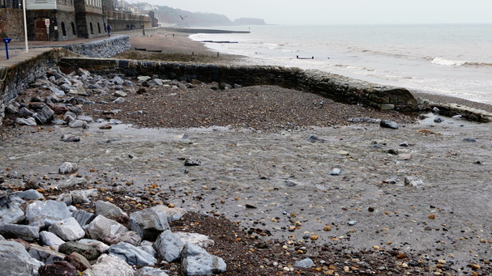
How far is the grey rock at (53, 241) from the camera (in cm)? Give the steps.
Endpoints: (40, 232), (63, 243)
Real size ≈ 21.8 cm
Size in pixels = √((63 − 40)² + (243 − 232)²) = 25 px
Focal length ≈ 460 px
Distance from the camera = focal length × real size ÷ size in pixels = 460 × 21.8 ÷ 25 = 401.1 cm
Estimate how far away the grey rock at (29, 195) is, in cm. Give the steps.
Endpoints: (16, 195), (42, 194)
Real size ≈ 29.0 cm
Size in pixels = √((42 − 16)² + (195 − 194)²) = 26 px
Distance from the camera = focal length × real size ÷ size in pixels = 460 × 29.0 ÷ 26 = 513.1 cm
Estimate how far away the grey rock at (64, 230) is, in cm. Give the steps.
Endpoints: (48, 230), (84, 230)
Real size ≈ 31.2 cm
Size in pixels = 84 − 48 = 36 px
Distance from the camera = focal length × real size ÷ size in pixels = 460 × 31.2 ÷ 36 = 398.7 cm
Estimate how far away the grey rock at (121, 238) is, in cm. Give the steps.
Endpoints: (105, 238), (142, 240)
Real size ≈ 33.2 cm
Size in pixels = √((142 − 105)² + (240 − 238)²) = 37 px
Distance from the camera = focal length × real size ÷ size in pixels = 460 × 33.2 ÷ 37 = 412.8 cm
